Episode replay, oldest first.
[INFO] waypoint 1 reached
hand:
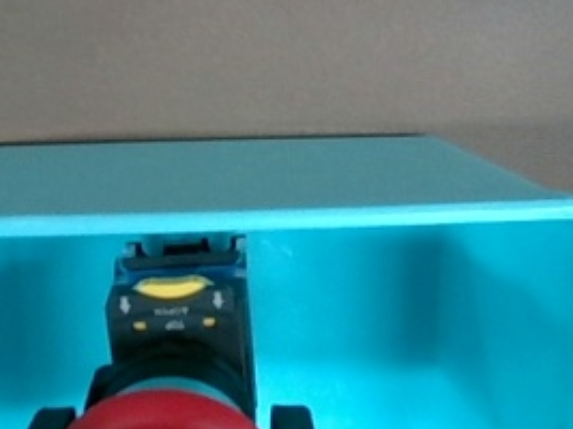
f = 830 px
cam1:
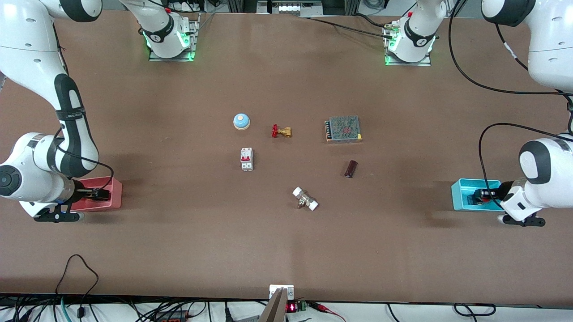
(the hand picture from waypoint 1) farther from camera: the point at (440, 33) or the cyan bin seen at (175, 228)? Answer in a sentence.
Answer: Of the point at (440, 33) and the cyan bin seen at (175, 228), the more distant from the viewpoint is the point at (440, 33).
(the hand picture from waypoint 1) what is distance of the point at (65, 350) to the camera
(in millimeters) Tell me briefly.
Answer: The point at (65, 350) sits 217 mm from the camera.
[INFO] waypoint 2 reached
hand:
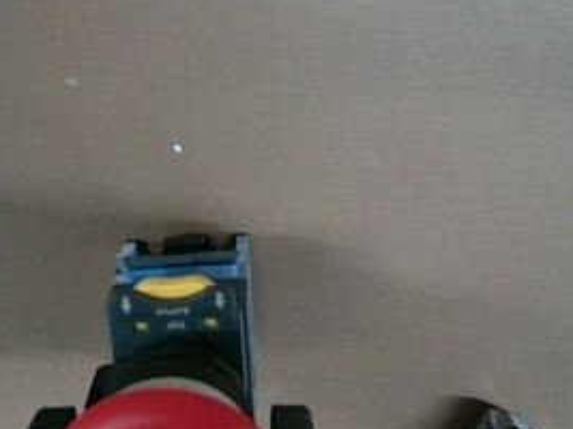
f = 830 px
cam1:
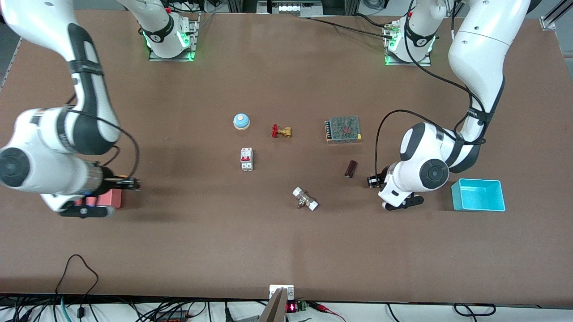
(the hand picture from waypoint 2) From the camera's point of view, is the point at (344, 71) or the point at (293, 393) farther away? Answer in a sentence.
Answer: Of the point at (293, 393) and the point at (344, 71), the more distant from the viewpoint is the point at (293, 393).
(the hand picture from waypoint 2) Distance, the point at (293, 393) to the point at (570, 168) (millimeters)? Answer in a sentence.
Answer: In the real scene, the point at (293, 393) and the point at (570, 168) are separated by 90 mm, point to point.
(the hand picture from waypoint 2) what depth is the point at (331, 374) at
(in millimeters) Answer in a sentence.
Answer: The range from the camera to the point at (331, 374) is 221 mm.
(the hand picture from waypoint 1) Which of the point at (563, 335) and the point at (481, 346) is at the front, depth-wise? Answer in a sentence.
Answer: The point at (563, 335) and the point at (481, 346) differ in depth, and the closer of them is the point at (563, 335).
